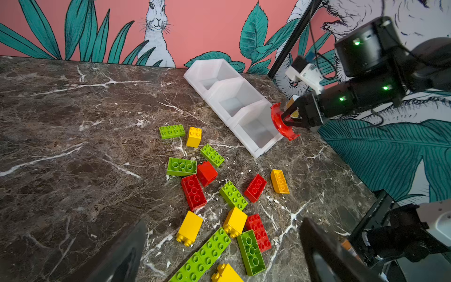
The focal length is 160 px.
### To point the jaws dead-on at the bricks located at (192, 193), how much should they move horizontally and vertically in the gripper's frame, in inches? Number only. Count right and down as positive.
(-2.2, 6.3)

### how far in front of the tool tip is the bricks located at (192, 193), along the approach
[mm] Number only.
184

